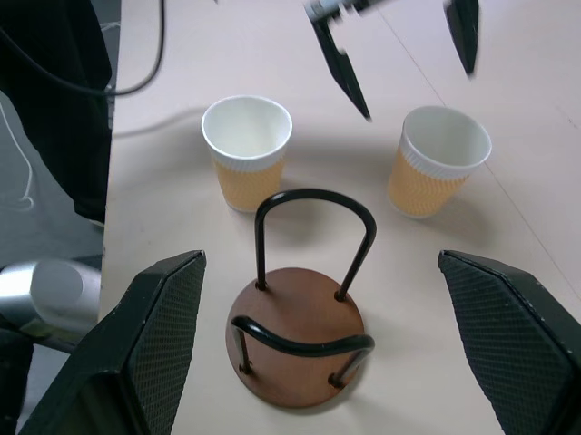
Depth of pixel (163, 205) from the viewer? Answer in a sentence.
I'd estimate 34.1 cm.
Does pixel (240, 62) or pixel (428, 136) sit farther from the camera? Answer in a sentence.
Pixel (240, 62) is further away.
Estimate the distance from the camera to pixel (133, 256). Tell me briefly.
Roughly 31.1 cm.
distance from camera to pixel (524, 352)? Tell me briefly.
6.8 cm, roughly.
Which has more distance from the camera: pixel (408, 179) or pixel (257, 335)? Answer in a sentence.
Pixel (408, 179) is the farther one.
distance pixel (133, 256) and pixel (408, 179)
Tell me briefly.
Roughly 24.8 cm.
